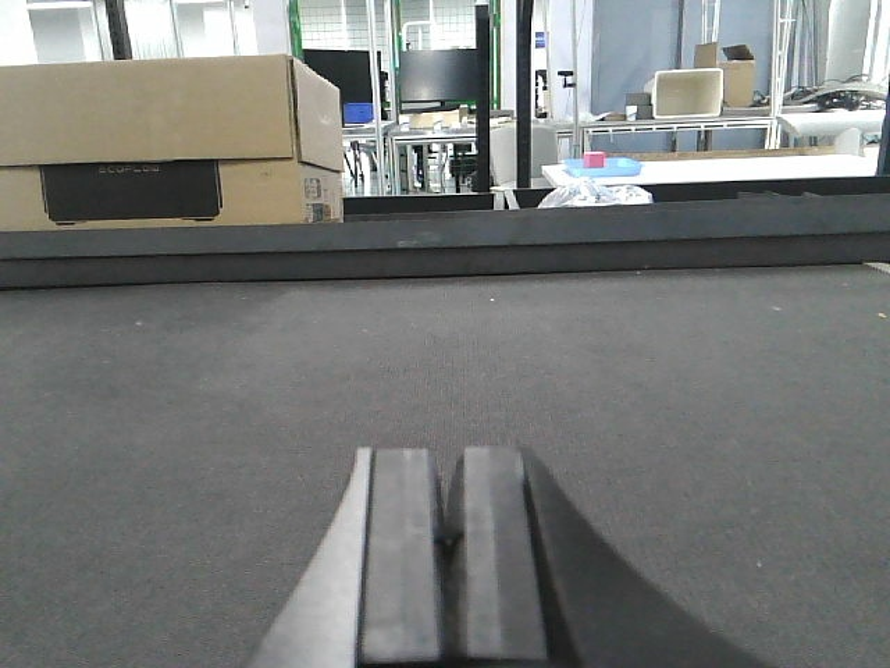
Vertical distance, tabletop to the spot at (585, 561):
18.9 cm
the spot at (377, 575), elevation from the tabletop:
18.9 cm
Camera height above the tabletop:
24.6 cm
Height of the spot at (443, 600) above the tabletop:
18.8 cm
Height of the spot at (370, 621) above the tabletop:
18.9 cm
